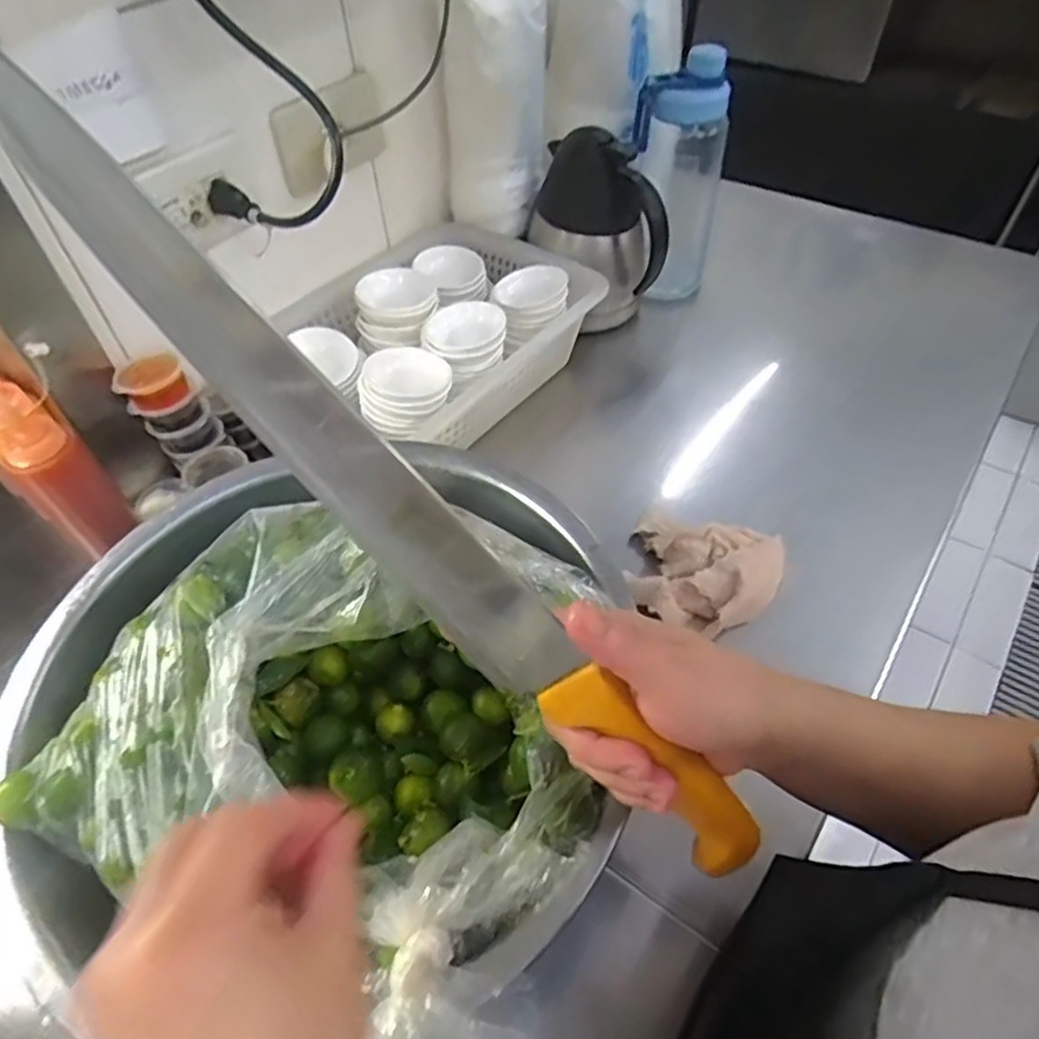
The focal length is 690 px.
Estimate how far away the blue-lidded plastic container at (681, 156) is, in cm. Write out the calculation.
Edge pixels: (694, 45), (679, 300)
True span ≈ 29.1 cm
Span in pixels = √((694 - 679)² + (300 - 45)²) = 255 px
Distance from the camera = focal length × true span / span in pixels = 690 × 29.1 / 255 = 78.7 cm
